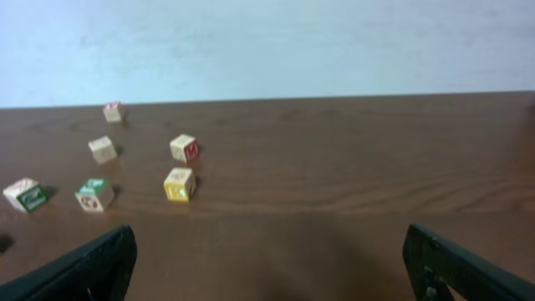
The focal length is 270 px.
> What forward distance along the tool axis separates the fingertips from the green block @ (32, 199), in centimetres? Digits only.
22
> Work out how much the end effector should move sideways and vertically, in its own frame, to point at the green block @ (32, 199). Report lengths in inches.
12 to the left and 5 down
